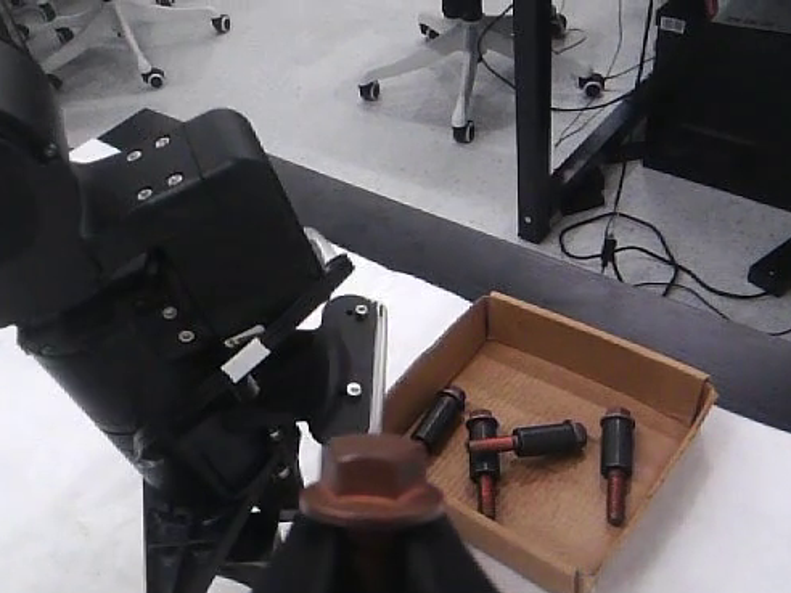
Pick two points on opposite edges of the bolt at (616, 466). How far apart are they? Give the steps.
Real size ≈ 7.2 cm
Opposite edges: (614, 526), (619, 409)
Size in pixels = √((619 - 614)² + (526 - 409)²) = 117 px
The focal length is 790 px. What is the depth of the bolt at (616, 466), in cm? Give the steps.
Distance from the camera = focal length × real size / size in pixels = 790 × 7.2 / 117 = 48.6 cm
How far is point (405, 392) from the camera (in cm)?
50.4
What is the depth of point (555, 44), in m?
2.174
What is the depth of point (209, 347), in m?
0.296
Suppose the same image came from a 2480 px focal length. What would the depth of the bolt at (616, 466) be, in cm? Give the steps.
Distance from the camera = focal length × real size / size in pixels = 2480 × 7.2 / 117 = 152.6 cm
